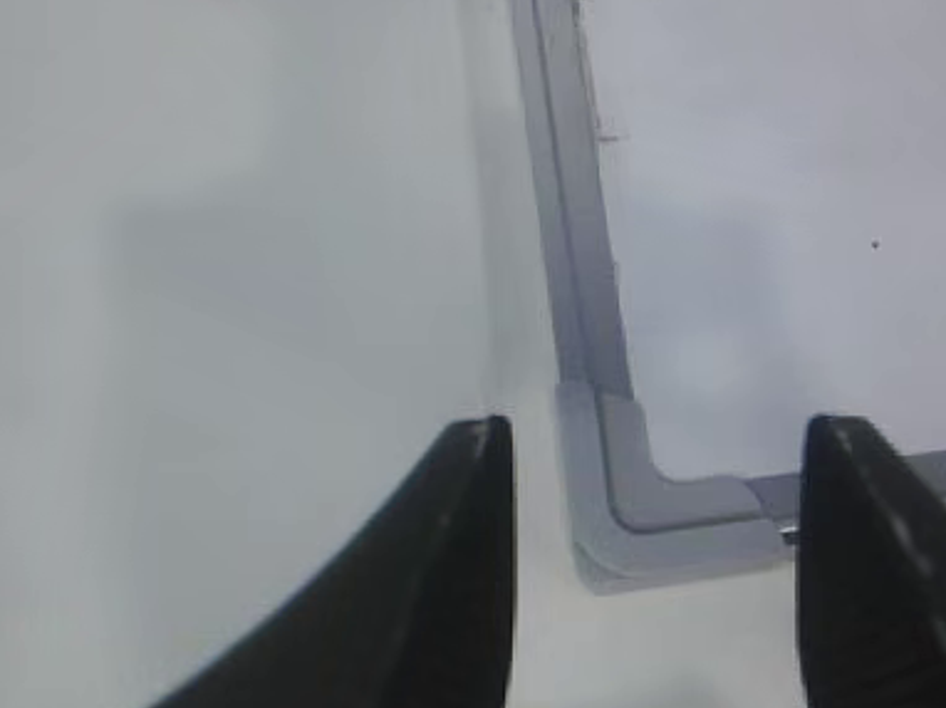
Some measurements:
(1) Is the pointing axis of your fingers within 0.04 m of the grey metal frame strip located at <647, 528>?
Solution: no
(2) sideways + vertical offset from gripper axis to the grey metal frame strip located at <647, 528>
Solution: left: 0.001 m, down: 0.102 m
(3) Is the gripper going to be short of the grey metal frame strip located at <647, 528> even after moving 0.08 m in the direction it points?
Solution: yes
